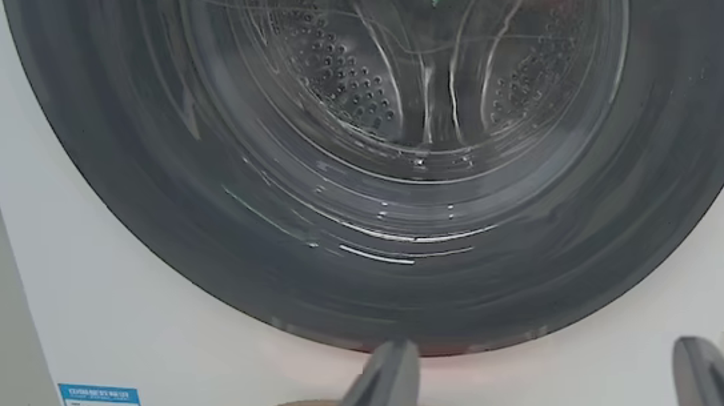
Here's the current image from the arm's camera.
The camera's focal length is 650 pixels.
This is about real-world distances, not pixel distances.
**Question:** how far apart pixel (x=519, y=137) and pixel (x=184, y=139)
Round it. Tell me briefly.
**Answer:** About 22 centimeters apart.

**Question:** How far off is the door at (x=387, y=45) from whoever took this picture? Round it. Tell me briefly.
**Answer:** Roughly 48 centimeters.

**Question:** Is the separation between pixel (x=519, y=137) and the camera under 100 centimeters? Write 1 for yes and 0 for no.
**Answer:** 1

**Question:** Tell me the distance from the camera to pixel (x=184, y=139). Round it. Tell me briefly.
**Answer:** I'd say 48 centimeters.

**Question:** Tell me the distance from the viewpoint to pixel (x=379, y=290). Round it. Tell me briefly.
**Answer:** It's 49 centimeters away.

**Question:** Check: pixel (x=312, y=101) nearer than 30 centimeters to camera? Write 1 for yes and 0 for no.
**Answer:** 0

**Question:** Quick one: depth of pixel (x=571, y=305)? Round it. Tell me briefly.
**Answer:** Approximately 45 centimeters.

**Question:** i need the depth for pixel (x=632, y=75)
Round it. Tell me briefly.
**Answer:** Maybe 42 centimeters.

